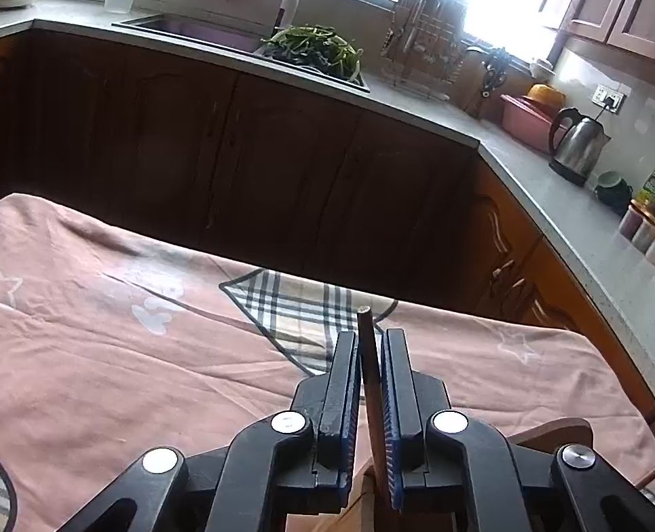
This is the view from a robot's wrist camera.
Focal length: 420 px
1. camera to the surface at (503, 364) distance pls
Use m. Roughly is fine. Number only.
0.44
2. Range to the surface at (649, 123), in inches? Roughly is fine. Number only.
41
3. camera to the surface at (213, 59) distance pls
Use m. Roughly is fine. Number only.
0.98
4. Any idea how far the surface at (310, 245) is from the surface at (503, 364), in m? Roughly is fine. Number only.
0.95
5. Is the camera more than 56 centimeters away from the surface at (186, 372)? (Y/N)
N.
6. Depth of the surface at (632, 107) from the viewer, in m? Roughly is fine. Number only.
1.12
